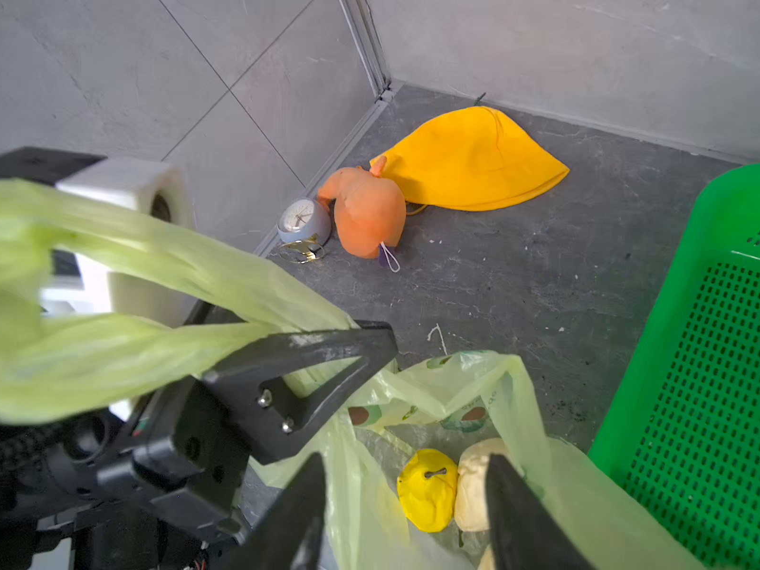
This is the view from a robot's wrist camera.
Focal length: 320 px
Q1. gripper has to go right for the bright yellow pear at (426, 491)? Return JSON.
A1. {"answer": true}

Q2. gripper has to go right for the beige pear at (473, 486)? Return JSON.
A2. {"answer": true}

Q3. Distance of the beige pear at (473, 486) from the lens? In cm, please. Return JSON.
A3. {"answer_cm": 27.5}

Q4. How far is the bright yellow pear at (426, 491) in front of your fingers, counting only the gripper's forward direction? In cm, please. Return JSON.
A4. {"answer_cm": 11.4}

